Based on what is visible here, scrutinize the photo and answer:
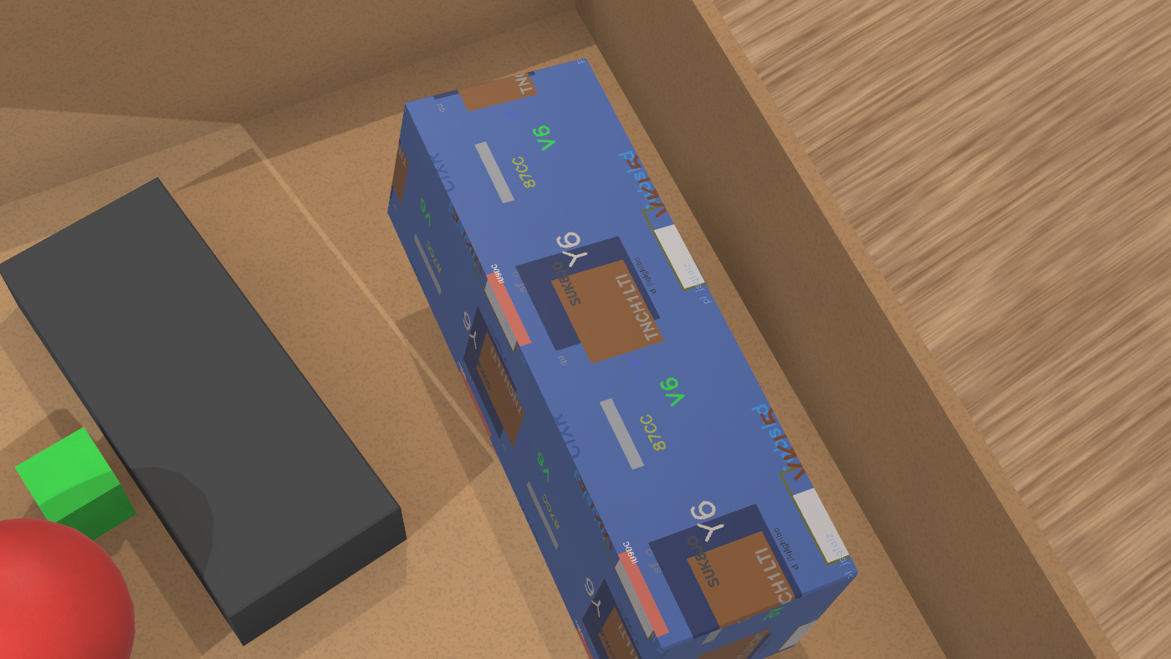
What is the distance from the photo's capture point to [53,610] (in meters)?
0.561

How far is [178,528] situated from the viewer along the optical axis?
61.9cm

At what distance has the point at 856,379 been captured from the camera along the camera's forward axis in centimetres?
61.6

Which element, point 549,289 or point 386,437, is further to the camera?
point 386,437

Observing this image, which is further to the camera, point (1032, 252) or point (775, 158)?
point (1032, 252)

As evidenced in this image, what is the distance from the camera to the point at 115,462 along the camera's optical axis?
2.187 feet

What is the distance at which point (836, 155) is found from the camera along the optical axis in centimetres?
74.6

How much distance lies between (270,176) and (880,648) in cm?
31.9

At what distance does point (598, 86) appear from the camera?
2.043 ft

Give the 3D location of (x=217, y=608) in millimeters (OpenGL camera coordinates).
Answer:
(-136, -103, -638)

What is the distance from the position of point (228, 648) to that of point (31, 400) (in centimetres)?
13.4

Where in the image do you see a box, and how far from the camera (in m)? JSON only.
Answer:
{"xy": [204, 409], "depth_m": 0.642}

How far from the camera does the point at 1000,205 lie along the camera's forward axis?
0.734 metres

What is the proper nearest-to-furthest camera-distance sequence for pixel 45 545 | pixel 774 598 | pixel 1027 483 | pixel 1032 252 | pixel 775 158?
pixel 774 598 → pixel 45 545 → pixel 775 158 → pixel 1027 483 → pixel 1032 252

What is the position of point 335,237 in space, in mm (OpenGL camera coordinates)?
(-104, 39, -718)

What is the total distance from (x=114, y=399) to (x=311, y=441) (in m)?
0.077

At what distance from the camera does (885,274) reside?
2.352 ft

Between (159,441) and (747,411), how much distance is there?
0.222 meters
